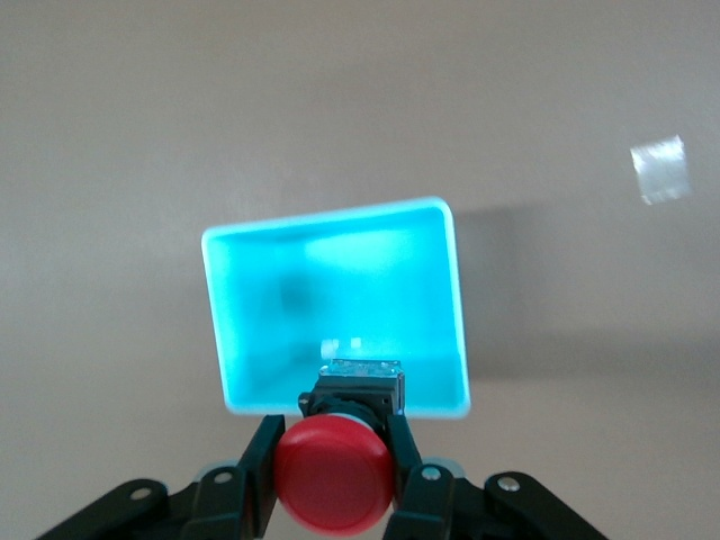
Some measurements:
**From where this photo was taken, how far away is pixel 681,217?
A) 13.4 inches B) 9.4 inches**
B) 9.4 inches

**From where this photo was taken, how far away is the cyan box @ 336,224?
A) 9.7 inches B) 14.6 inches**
A) 9.7 inches

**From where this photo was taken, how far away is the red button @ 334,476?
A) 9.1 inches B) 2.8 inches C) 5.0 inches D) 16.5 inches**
C) 5.0 inches

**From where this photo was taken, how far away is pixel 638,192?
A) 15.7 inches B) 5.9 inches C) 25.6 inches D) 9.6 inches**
D) 9.6 inches

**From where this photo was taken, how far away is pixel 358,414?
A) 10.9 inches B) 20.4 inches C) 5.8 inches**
C) 5.8 inches

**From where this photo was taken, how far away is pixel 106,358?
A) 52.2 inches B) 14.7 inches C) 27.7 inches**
B) 14.7 inches

